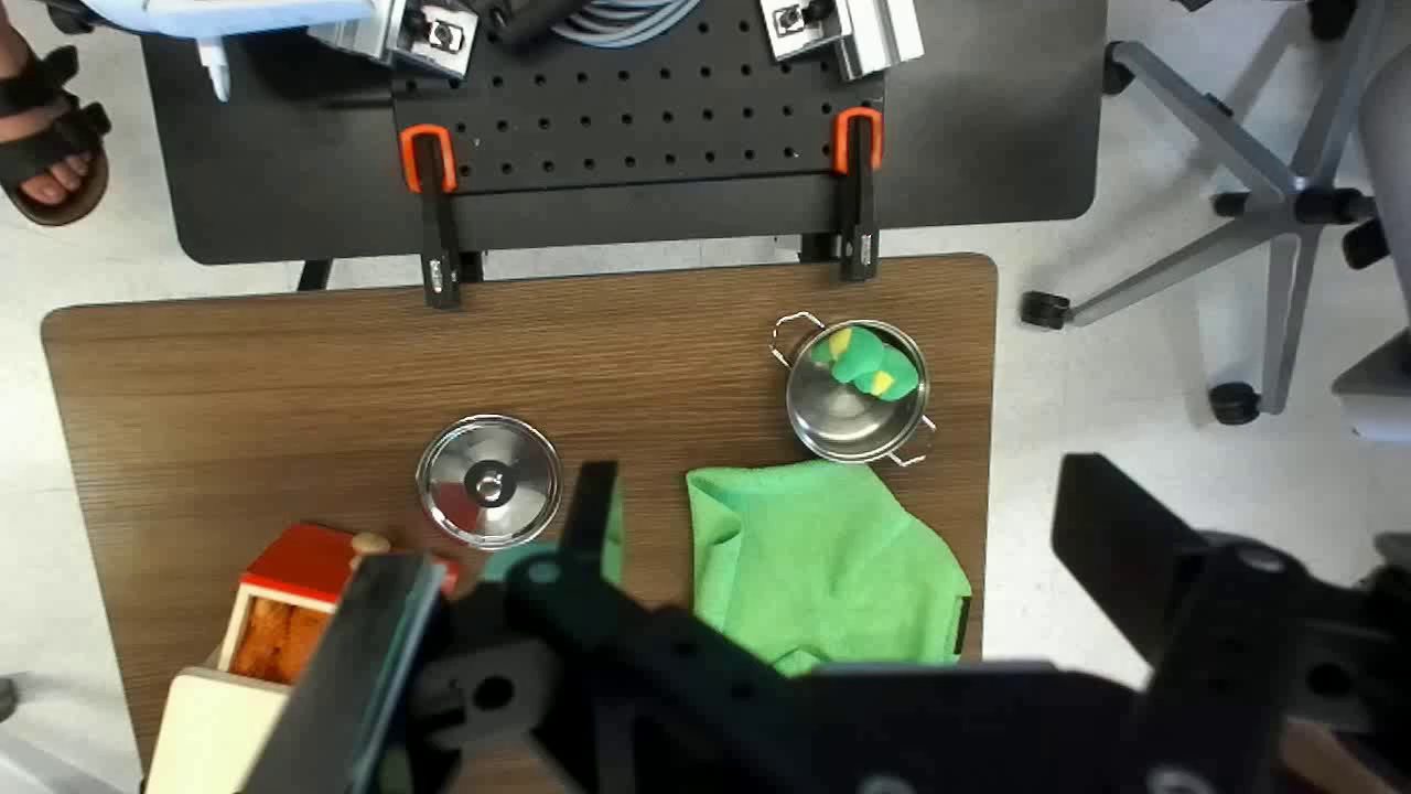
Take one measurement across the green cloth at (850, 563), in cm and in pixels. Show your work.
Physical size ≈ 19.0 cm
Edge pixels: (691, 576), (955, 556)
Apparent size = sqrt((955 - 691)^2 + (576 - 556)^2) = 265 px
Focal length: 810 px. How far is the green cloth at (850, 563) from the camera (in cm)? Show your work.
Depth = focal length * physical size / apparent size = 810 * 19.0 / 265 = 58.1 cm
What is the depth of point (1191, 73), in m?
1.199
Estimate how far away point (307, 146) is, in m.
0.487
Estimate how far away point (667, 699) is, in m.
0.083
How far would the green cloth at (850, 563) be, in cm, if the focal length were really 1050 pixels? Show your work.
Depth = focal length * physical size / apparent size = 1050 * 19.0 / 265 = 75.3 cm
